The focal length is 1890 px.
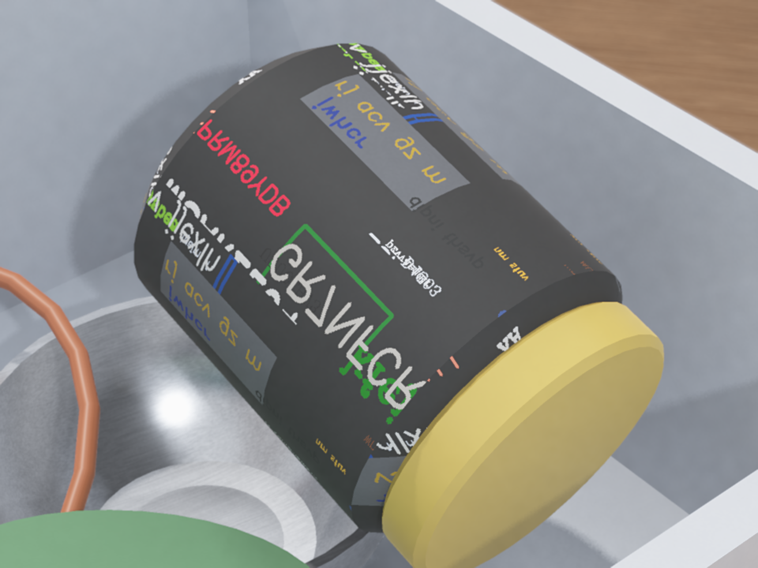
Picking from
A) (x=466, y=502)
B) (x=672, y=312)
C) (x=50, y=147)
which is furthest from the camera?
(x=50, y=147)

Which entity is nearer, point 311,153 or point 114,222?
point 311,153

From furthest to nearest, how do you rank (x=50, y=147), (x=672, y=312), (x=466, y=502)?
(x=50, y=147) → (x=672, y=312) → (x=466, y=502)

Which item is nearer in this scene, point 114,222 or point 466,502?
point 466,502

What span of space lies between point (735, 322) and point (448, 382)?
0.107 meters

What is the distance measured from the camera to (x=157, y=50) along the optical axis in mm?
598

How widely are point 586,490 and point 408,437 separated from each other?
0.141 metres

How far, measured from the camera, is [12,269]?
1.979 feet

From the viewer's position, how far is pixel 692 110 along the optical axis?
2.166 m

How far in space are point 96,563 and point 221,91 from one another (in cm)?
23.0

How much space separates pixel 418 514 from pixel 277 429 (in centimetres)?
4.7

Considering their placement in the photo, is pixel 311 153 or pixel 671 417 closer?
pixel 311 153

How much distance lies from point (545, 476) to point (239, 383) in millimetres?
76

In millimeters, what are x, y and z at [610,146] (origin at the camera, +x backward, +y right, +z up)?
(-497, 61, 36)

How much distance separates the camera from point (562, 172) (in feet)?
1.700

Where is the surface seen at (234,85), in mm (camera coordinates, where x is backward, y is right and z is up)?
(-452, -35, 47)

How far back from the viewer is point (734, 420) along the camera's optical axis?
0.503 m

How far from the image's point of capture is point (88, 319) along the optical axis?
534 millimetres

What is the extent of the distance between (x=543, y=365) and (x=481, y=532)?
5.4 centimetres

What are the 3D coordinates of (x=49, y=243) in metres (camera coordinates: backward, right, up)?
(-0.608, -0.106, 0.013)

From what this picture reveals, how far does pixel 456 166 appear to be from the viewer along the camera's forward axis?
1.445 ft

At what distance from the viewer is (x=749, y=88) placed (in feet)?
7.220

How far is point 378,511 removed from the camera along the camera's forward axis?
17.12 inches
